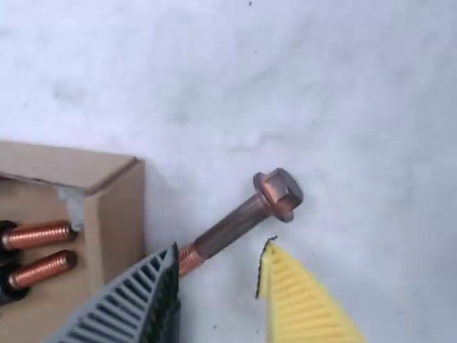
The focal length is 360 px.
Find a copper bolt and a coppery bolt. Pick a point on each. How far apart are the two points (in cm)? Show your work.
Copper bolt: at (60, 262), depth: about 16.4 cm
Coppery bolt: at (278, 195), depth: about 14.8 cm
Offset in the image plane: about 9.9 cm
Depth offset = 16.4 - 14.8 = 1.6 cm
Straight-line distance = sqrt(offset in the image plane^2 + depth offset^2) = sqrt(9.9^2 + 1.6^2) = 10.0 cm
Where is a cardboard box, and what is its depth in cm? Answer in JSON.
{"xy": [9, 338], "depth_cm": 19.0}
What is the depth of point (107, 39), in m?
0.129
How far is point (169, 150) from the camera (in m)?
0.146
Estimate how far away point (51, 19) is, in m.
0.126
